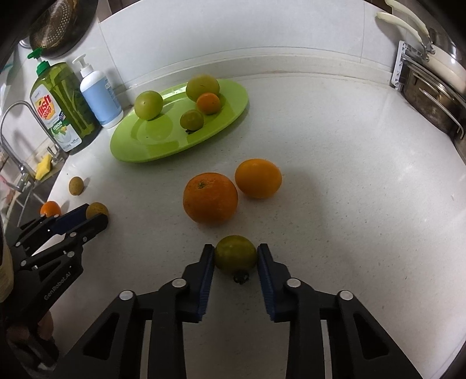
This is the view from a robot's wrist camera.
will need to grip the small green fruit located at column 236, row 252, how wide is it 0.03 m
The small green fruit located at column 236, row 252 is how far from the camera? 0.11 m
